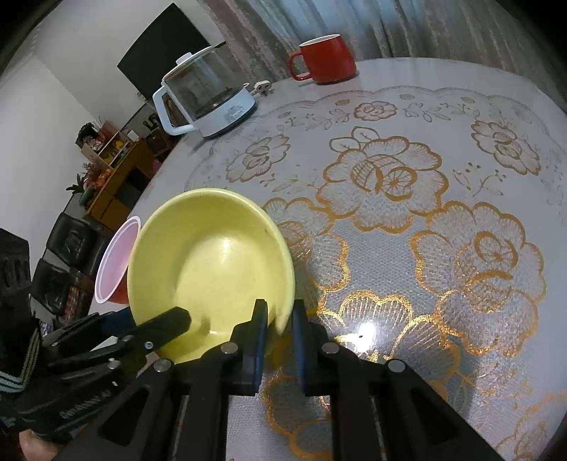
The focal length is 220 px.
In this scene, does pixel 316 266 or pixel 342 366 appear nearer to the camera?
pixel 342 366

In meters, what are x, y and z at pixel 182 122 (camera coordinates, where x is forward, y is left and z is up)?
(0.350, 0.190, 0.247)

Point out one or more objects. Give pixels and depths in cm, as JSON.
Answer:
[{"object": "gold-flowered cover", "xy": [443, 248], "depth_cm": 11.2}]

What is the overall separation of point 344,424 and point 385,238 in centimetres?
12.1

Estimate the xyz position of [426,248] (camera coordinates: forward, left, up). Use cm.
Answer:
(11.8, -9.6, -0.1)

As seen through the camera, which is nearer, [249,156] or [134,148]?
[249,156]

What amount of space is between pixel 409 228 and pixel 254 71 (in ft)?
5.615

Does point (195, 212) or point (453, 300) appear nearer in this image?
point (453, 300)

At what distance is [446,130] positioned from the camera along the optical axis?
0.490 feet

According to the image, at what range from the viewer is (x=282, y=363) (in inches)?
4.92

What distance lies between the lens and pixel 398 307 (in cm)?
11.1

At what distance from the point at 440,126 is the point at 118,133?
3.322 metres

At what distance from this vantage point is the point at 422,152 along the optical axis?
0.152m

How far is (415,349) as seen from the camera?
9.4cm

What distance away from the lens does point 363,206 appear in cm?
15.6

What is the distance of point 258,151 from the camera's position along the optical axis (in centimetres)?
26.6

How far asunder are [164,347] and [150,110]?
2599 millimetres

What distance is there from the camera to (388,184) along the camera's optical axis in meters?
0.154
